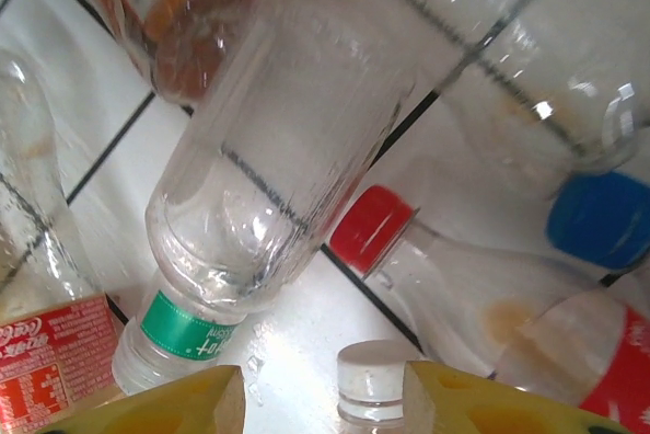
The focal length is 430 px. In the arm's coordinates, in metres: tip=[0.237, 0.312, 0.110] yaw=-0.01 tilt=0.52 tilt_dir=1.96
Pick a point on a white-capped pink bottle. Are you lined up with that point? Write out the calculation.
White-capped pink bottle: pixel (366, 375)
Where the gripper would land: (370, 307)
Gap right in the image ≈ 0.003 m
Gap up in the image ≈ -0.016 m
Image right, in the arm's axes = (cos(yaw), sin(yaw)) = (cos(-0.01), sin(-0.01)) = (1.000, -0.010)
Image up, in the arm's axes = (-sin(yaw), cos(yaw)) = (0.010, 1.000)
Move = gap right * image right + gap up * image up = 0.003 * (1.000, -0.010) + (-0.016) * (0.010, 1.000) = (0.003, -0.016) m
New position = tip + move = (0.237, 0.312) + (0.003, -0.016) = (0.240, 0.296) m
Distance to move = sqrt(0.003^2 + (-0.016)^2) = 0.016 m
Lined up (within 0.02 m)? 0.016 < 0.02, so yes
